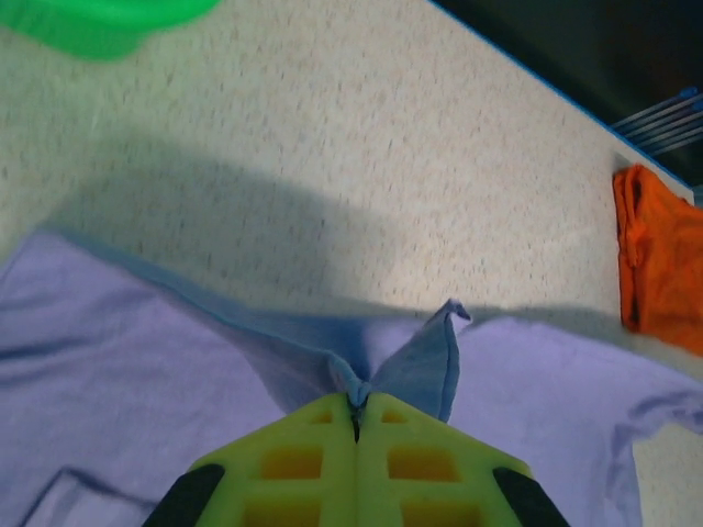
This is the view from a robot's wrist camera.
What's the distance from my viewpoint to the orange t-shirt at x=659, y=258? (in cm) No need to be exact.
55
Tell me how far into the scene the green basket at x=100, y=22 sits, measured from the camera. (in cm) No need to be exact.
18
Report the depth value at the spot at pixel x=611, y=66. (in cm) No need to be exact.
51
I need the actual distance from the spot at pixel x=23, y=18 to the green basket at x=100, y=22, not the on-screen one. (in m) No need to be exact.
0.08
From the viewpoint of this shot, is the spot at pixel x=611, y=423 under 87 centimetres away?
yes
